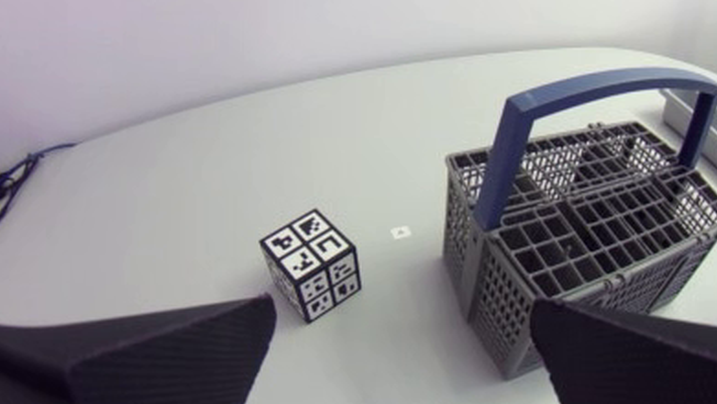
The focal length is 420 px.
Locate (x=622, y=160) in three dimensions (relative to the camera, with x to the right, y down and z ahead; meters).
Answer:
(0.221, -0.035, 0.298)

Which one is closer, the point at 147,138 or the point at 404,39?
the point at 147,138

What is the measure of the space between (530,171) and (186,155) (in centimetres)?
46.1

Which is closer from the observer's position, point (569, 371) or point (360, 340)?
point (569, 371)

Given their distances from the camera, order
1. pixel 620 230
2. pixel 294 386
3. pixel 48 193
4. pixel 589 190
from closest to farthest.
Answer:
1. pixel 620 230
2. pixel 589 190
3. pixel 294 386
4. pixel 48 193

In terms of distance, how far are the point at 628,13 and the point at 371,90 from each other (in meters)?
0.665

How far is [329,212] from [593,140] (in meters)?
0.278

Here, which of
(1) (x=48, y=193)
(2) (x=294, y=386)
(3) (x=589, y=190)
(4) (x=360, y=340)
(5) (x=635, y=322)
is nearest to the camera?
(5) (x=635, y=322)

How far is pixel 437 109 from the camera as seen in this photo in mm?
588

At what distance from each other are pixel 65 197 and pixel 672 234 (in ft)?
2.392

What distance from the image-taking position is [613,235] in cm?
24.0

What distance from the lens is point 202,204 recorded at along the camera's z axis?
477mm

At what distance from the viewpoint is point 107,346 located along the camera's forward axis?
51 millimetres

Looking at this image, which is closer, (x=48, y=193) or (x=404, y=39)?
(x=48, y=193)

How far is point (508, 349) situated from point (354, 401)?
4.89 inches

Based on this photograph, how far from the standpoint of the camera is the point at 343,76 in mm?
687

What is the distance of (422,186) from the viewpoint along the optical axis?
47.1cm

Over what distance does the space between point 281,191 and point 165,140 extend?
0.815 feet

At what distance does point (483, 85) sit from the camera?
0.635m

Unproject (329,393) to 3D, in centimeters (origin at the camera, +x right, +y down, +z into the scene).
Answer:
(-2.6, 15.1, 30.4)

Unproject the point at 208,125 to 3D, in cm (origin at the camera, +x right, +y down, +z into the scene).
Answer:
(-23.4, -11.6, 60.7)

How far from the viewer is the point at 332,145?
0.539m

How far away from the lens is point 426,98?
24.20 inches
